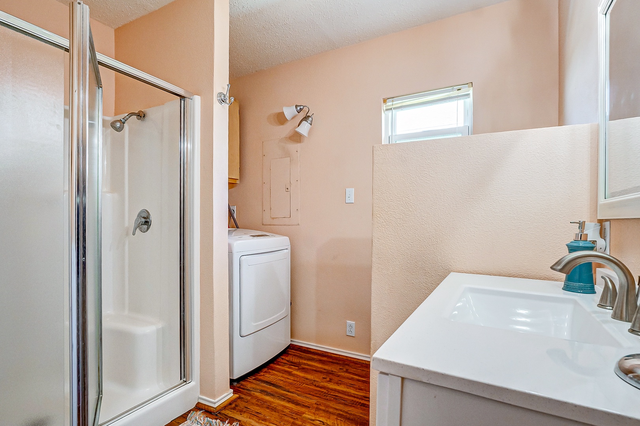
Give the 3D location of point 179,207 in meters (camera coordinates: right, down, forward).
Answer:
(-0.78, -0.03, 1.78)

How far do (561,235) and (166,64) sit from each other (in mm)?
2227

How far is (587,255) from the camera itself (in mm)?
708

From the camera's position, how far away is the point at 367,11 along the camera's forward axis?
207 cm

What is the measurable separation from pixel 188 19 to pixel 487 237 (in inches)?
78.0

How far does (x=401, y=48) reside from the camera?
7.48ft

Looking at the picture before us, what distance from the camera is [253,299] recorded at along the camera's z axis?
212 centimetres

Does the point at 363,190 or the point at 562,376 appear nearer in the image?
the point at 562,376

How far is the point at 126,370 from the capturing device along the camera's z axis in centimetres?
165

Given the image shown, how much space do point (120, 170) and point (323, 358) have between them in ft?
6.08

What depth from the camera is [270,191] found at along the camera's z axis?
2.80 m

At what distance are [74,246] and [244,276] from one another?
1373mm

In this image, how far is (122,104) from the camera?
210 centimetres

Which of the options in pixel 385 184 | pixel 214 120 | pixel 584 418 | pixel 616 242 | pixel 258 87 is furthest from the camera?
pixel 258 87

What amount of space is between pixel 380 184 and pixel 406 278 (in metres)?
0.42

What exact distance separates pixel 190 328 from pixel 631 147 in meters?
1.96

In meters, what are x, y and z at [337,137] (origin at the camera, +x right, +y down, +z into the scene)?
(0.14, -0.59, 2.50)

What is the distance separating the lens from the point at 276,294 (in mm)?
2354

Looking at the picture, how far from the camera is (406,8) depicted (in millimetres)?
2031

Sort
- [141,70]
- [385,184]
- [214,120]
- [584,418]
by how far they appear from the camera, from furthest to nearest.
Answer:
[141,70]
[214,120]
[385,184]
[584,418]

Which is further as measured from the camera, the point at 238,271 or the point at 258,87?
the point at 258,87

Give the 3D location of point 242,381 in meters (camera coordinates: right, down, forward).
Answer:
(-0.49, 1.07, 2.03)

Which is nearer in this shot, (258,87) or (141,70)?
(141,70)
